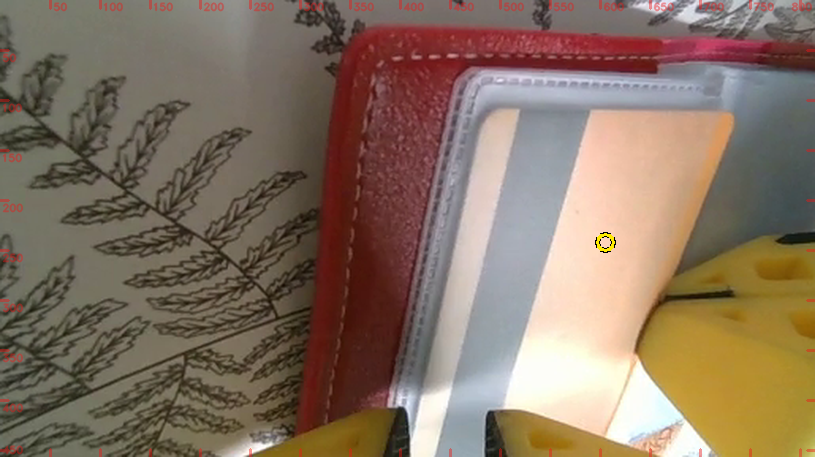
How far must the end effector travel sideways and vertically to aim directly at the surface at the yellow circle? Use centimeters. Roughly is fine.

right by 3; up by 2

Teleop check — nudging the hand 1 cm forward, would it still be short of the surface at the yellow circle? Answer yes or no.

Yes.

